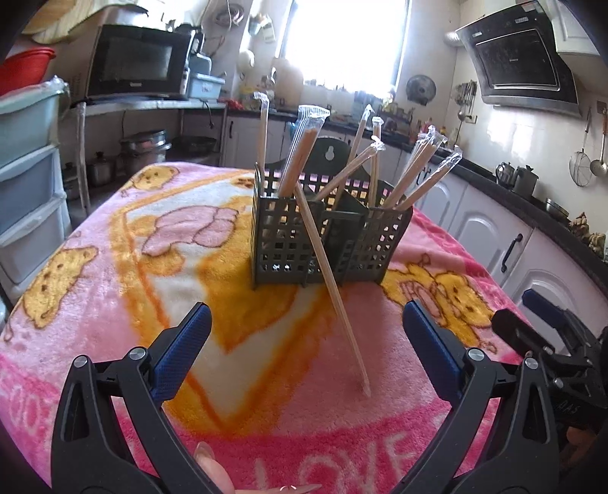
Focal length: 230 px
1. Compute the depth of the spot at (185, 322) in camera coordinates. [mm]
86 mm
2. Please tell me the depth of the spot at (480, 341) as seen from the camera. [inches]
8.7 in
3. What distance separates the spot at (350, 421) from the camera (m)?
0.139 m
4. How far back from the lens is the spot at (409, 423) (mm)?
136 mm
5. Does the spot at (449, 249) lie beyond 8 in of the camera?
yes
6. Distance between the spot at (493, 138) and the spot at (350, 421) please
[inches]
70.4 in
